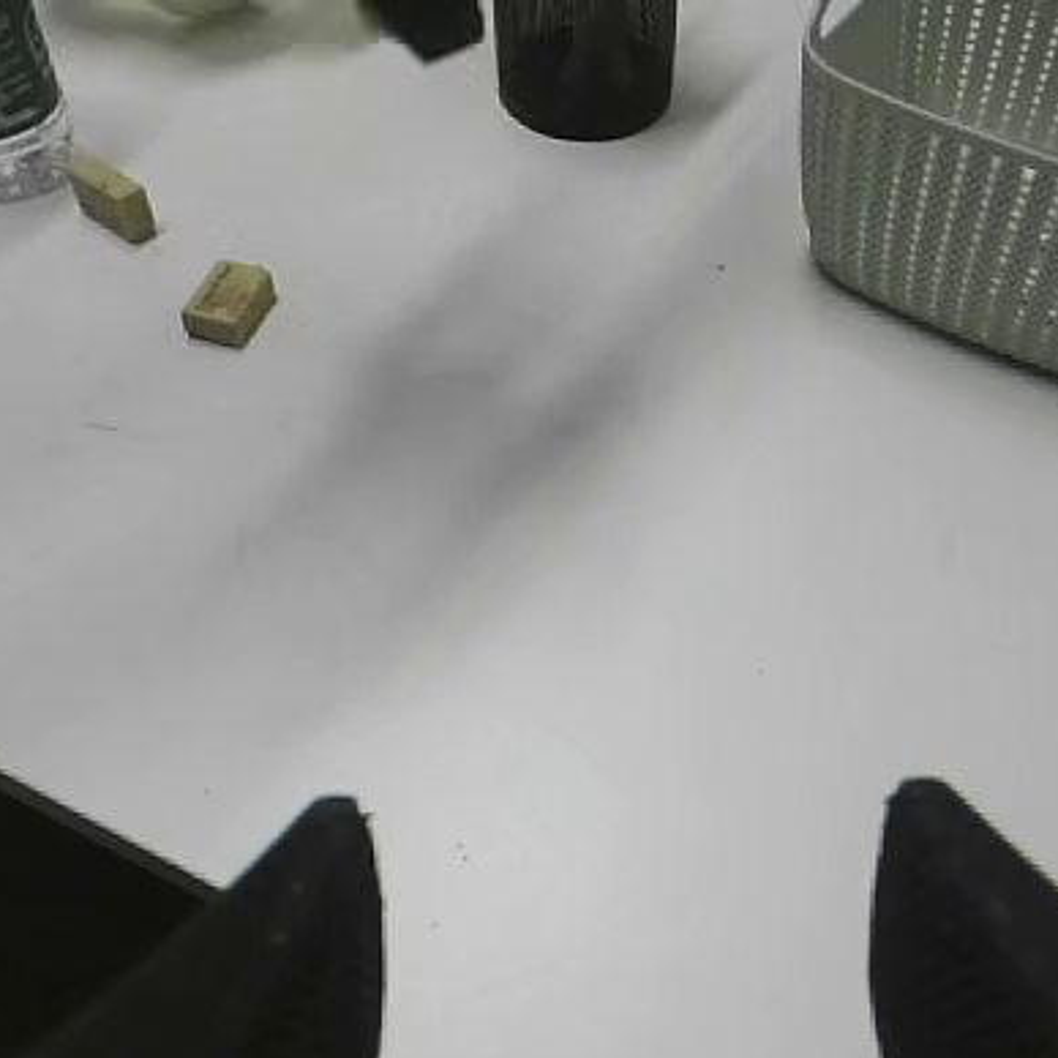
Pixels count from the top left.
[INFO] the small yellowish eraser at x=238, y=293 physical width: 1.0 in.
